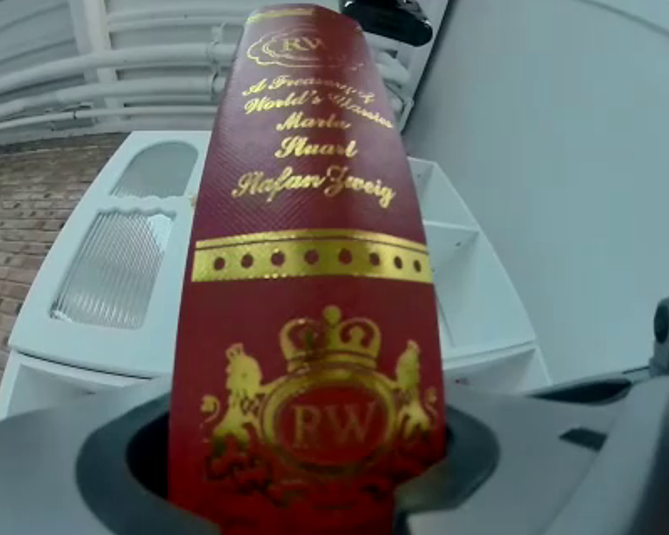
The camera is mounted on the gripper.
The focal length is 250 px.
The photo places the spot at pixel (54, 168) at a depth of 73.2 centimetres.
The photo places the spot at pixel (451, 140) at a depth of 114.4 centimetres.
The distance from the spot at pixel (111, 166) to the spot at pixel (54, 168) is 92.5 centimetres.
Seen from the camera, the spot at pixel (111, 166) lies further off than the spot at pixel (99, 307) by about 15.0 centimetres.
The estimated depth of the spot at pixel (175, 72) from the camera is 92.5 centimetres.
